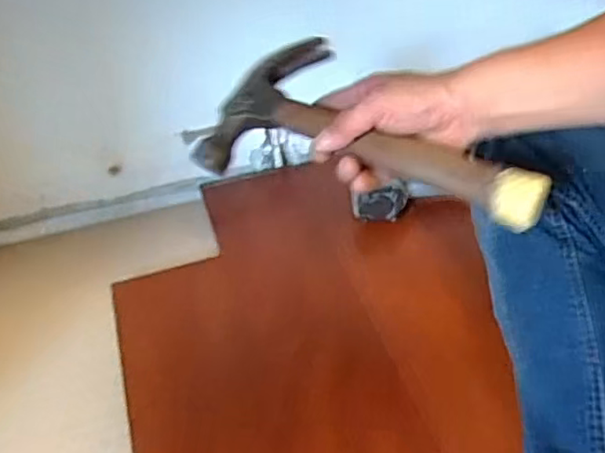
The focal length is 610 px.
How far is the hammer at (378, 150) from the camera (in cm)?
50.9
